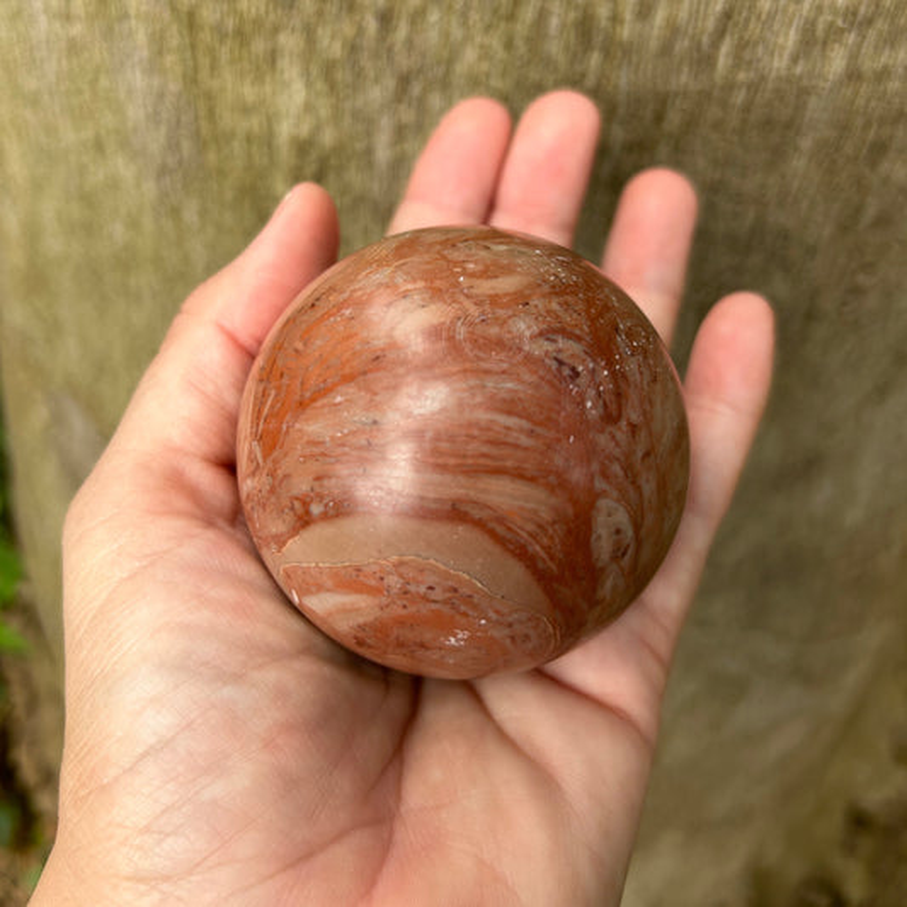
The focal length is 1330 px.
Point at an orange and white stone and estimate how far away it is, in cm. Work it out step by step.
Location: (462, 453)
Opposite edges: (264, 559), (659, 341)
Span in pixels = √((659 - 264)² + (559 - 341)²) = 451 px
Actual span ≈ 6.6 cm
Depth = focal length × actual span / span in pixels = 1330 × 6.6 / 451 = 19.5 cm
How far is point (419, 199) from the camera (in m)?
0.253
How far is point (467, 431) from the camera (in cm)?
18.9
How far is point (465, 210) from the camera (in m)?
0.263
